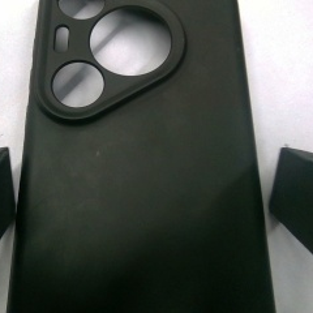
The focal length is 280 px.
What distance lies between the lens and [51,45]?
9.7 cm

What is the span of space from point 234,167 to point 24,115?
0.077 metres

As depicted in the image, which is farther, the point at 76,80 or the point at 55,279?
the point at 76,80

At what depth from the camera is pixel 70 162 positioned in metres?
0.089

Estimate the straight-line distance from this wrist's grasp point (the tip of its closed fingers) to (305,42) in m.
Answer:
0.084

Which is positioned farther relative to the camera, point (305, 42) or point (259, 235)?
point (305, 42)

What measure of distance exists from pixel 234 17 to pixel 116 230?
3.53 inches

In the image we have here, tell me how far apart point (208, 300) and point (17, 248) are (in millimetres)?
54

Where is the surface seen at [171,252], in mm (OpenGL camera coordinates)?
(4, -28, -83)

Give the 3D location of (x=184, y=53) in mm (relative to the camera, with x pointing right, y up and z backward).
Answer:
(10, 37, -104)

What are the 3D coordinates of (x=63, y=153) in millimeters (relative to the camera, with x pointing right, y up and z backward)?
(-30, 1, -89)

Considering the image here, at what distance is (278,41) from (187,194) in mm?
78

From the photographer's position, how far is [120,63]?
112 millimetres

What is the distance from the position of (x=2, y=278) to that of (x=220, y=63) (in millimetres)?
104

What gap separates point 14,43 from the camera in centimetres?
10.9

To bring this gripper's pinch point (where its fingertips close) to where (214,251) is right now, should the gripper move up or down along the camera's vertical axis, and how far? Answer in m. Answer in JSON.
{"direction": "down", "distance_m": 0.026}

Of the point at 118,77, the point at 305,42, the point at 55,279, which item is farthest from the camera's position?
the point at 305,42

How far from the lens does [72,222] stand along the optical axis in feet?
0.268

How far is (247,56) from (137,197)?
7.4 centimetres

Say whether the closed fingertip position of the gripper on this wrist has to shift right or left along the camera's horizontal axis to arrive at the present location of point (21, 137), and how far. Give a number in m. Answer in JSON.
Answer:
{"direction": "left", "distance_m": 0.042}

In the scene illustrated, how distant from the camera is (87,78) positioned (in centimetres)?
10.8

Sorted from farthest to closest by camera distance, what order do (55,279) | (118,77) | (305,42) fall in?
(305,42)
(118,77)
(55,279)

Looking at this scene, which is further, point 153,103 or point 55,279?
point 153,103

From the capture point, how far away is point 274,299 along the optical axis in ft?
0.296

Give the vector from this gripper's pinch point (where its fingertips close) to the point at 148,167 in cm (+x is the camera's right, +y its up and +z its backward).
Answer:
(0.5, -0.2, 2.0)

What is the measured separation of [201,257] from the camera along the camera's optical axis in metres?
0.085

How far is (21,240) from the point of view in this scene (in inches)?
2.94
